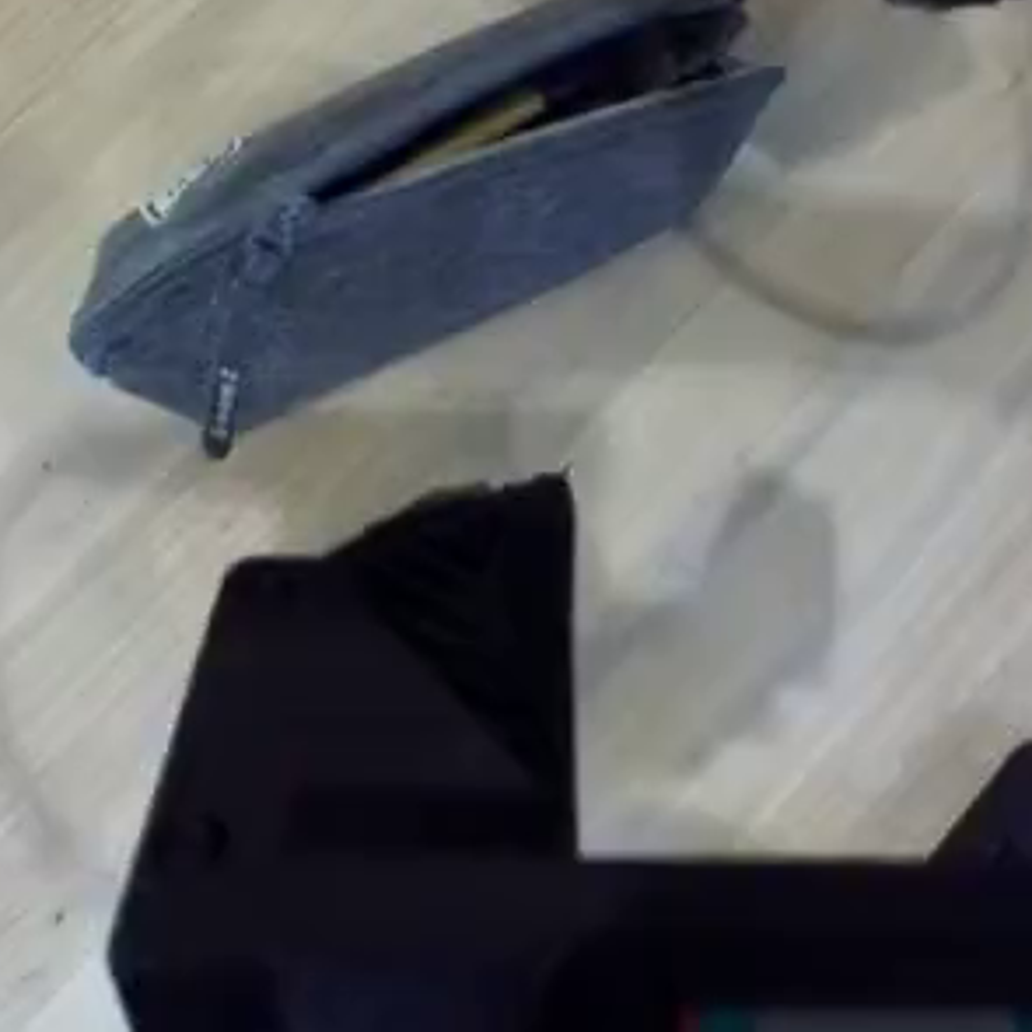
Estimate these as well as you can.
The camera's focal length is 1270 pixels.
The bag at (491, 169) measures 8.4cm across.
The longest measurement of the bag at (491, 169) is around 22.3cm.
The camera is separated from the bag at (491, 169) by 35.9cm.
